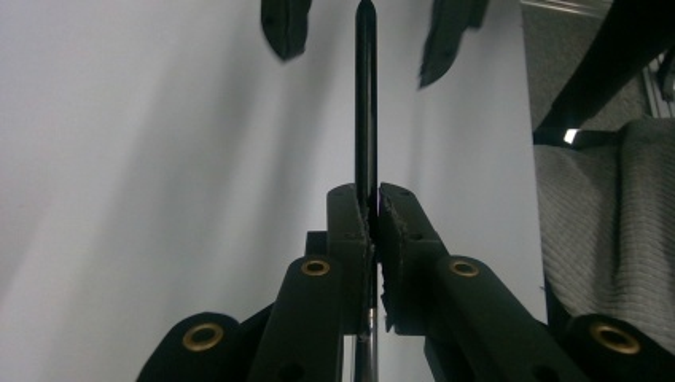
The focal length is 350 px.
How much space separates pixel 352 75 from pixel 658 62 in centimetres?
110.5

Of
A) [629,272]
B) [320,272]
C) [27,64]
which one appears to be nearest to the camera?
[320,272]

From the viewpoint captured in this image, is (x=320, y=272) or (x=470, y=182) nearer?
(x=320, y=272)

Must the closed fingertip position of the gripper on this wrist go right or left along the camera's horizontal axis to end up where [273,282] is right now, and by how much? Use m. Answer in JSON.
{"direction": "left", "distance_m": 0.045}

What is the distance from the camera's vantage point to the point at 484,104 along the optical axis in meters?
0.237

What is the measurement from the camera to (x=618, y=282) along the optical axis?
26.2 centimetres

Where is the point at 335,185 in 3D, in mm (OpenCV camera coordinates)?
(-2, -3, 210)

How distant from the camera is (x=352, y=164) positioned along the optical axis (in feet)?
0.705

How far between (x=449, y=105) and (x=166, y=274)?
0.203m

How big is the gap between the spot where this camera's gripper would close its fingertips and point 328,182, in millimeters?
98

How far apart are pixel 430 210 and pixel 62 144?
224mm

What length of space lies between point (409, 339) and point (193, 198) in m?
0.144

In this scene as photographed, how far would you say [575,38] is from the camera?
42.02 inches

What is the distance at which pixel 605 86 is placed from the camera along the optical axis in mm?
421

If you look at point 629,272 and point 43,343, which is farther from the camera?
point 629,272

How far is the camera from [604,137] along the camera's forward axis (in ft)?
1.270

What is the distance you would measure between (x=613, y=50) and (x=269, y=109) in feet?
1.320

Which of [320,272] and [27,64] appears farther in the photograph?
[27,64]

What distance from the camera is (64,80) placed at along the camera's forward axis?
0.722 ft

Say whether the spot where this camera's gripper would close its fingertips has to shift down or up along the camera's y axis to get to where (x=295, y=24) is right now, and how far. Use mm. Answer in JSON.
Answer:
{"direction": "up", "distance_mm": 58}

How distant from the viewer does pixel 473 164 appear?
0.220 m

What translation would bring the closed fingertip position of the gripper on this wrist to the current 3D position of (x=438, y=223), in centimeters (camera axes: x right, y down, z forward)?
(5.0, 1.2, 9.3)

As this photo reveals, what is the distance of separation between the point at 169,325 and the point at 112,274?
42 millimetres

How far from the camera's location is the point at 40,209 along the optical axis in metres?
0.191

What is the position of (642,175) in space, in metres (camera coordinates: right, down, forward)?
(0.263, -0.013, 0.296)

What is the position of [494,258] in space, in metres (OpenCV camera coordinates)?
(0.091, 0.039, 0.200)

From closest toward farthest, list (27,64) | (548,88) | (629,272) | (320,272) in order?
(320,272) < (27,64) < (629,272) < (548,88)
